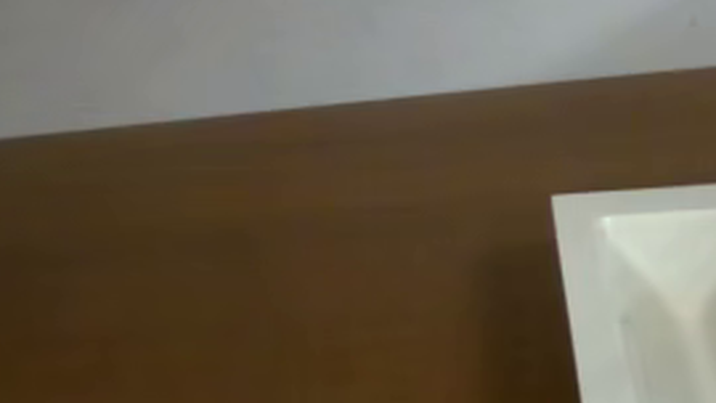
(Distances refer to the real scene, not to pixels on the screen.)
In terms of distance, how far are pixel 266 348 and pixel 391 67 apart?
27.2 cm

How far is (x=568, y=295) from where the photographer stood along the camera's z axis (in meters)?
0.309

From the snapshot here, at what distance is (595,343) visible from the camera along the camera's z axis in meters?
0.284

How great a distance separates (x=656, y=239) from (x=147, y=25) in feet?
1.280

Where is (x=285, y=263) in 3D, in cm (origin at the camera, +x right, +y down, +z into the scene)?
(-3.7, 3.2, 44.8)

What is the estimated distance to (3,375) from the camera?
1.322 ft

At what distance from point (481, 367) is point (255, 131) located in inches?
11.66

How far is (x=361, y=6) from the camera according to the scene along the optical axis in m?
0.582

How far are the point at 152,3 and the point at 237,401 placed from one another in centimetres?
32.8

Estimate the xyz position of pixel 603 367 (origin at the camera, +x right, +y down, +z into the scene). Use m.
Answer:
(0.080, 0.054, 0.273)

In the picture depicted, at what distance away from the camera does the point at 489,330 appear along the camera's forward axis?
1.230ft

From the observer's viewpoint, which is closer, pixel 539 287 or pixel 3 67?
pixel 539 287

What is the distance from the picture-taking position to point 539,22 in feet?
1.892

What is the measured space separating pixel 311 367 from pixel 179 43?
31.1 centimetres

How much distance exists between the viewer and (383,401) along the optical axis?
34.8 centimetres

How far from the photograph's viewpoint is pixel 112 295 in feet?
1.465

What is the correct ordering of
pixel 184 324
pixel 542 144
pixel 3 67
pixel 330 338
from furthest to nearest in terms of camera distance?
1. pixel 3 67
2. pixel 542 144
3. pixel 184 324
4. pixel 330 338

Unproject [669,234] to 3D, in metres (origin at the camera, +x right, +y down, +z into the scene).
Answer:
(0.130, 0.014, 0.349)

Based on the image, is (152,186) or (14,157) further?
(14,157)

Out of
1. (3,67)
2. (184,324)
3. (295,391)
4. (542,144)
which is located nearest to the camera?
(295,391)

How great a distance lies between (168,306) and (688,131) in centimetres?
31.5

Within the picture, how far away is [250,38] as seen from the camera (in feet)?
1.963

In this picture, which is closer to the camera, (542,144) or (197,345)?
(197,345)
